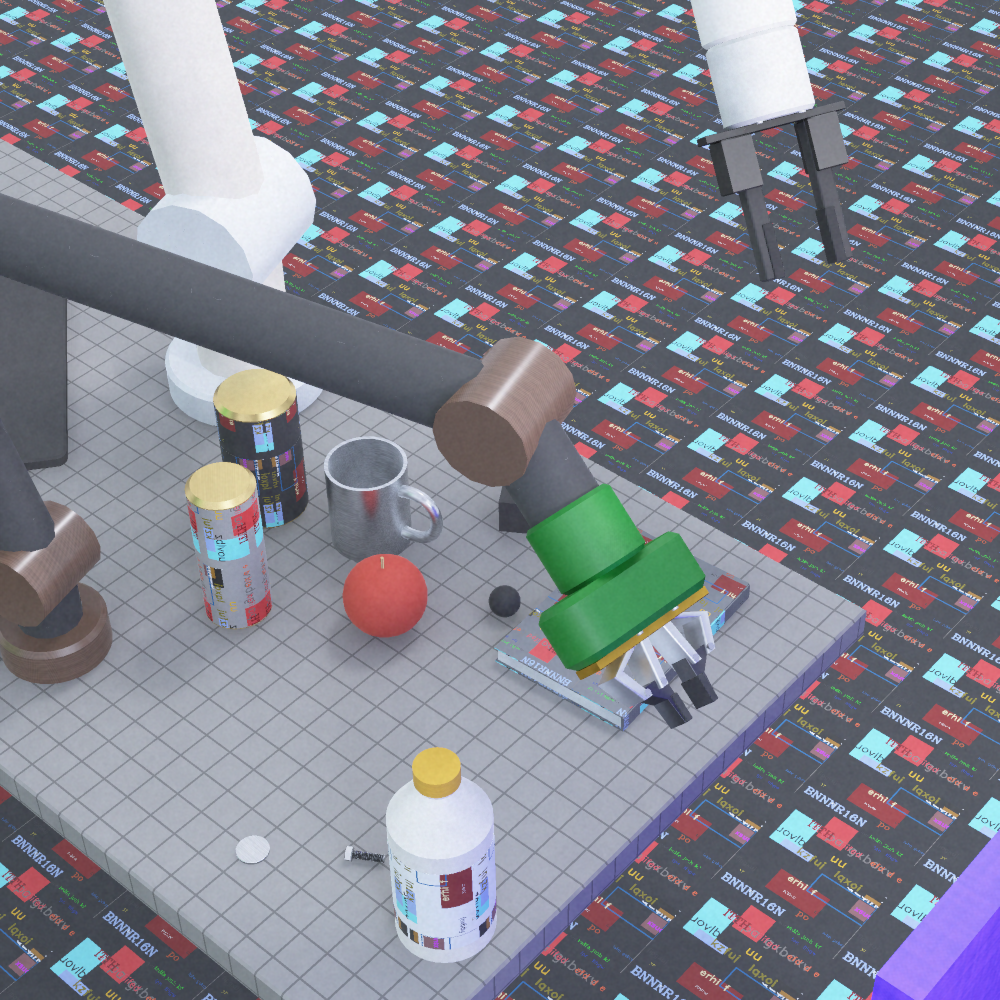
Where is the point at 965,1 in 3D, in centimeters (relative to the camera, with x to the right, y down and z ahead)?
(86.2, -92.3, 352.0)

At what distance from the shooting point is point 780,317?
280.9 cm

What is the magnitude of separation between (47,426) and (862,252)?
5.320ft

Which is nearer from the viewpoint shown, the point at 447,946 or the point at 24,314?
the point at 447,946

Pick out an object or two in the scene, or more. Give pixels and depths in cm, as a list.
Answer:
- mug (376, 508): 150.0 cm

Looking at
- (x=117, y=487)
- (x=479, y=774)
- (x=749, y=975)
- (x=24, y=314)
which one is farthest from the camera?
(x=749, y=975)

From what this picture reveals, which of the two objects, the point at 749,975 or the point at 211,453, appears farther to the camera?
the point at 749,975

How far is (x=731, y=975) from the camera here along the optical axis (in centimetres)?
196.9

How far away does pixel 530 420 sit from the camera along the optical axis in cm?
114.5

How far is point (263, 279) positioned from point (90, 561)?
0.980 ft

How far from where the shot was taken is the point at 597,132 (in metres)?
3.202

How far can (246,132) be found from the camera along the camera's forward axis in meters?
1.540

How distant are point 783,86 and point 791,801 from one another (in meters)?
1.010

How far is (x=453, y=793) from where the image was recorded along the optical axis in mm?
1177

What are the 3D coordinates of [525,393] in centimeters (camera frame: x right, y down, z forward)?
(1.5, -6.4, 114.9)

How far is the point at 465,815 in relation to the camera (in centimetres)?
118.2

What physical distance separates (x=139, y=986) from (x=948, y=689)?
0.991m

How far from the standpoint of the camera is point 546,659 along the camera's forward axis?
143.4 centimetres
